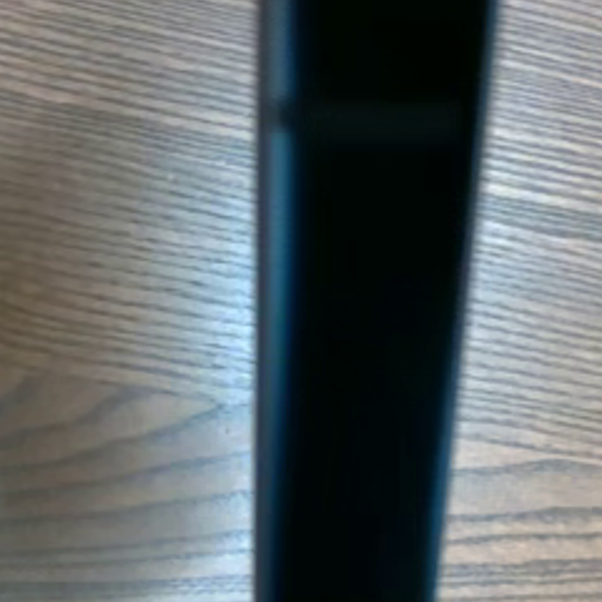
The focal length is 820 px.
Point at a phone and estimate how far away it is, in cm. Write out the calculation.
Pixel: (354, 380)
Edge pixels: (258, 401), (453, 405)
Size in pixels = √((453 − 258)² + (405 − 401)²) = 195 px
Physical size ≈ 1.1 cm
Depth = focal length × physical size ÷ size in pixels = 820 × 1.1 ÷ 195 = 4.6 cm
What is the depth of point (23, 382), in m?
0.28
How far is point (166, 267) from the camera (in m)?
0.28
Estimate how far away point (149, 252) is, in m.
0.28
